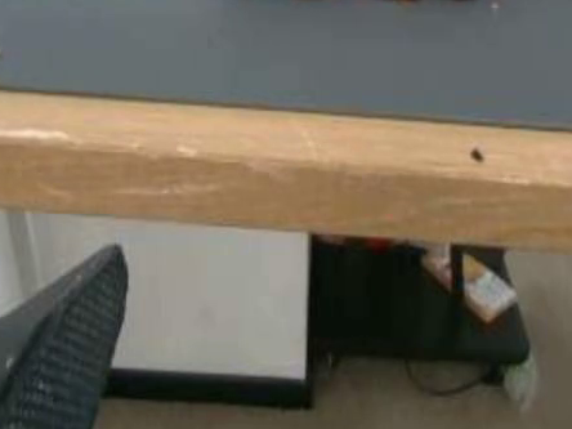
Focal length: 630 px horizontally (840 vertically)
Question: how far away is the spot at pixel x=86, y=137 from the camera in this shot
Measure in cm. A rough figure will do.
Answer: That's 22 centimeters.

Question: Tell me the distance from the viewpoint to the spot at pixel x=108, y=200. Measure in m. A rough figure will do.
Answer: 0.22 meters or so.

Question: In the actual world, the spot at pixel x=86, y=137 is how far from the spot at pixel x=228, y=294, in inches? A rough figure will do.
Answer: The distance is about 35 inches.

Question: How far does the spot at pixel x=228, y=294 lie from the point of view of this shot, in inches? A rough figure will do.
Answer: 43 inches.

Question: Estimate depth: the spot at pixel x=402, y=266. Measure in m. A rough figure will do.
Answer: 1.34 meters, roughly.

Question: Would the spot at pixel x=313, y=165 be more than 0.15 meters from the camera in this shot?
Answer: Yes

